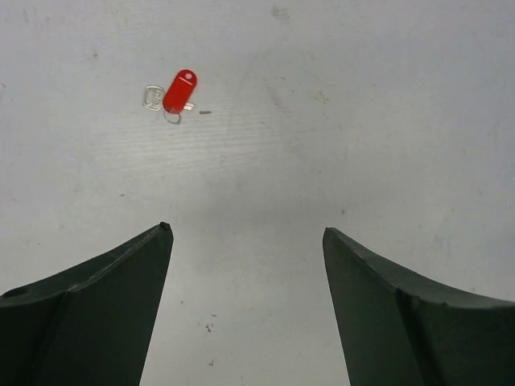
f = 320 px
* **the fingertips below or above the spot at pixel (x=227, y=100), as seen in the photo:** below
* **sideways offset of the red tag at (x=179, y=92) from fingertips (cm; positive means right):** -8
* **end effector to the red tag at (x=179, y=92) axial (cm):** 21
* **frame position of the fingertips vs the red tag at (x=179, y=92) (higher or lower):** lower
